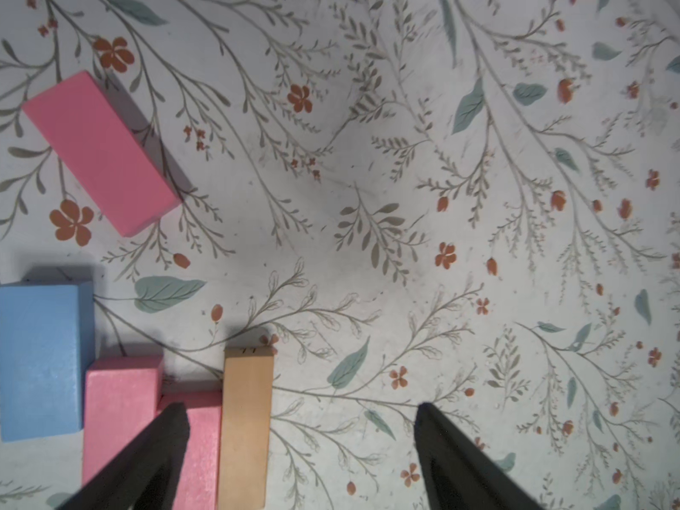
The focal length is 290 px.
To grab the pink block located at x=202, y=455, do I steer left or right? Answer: Left.
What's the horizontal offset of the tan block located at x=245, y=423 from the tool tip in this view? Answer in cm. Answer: 2.7 cm left.
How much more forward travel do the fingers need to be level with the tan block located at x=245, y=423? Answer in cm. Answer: 2.8 cm.
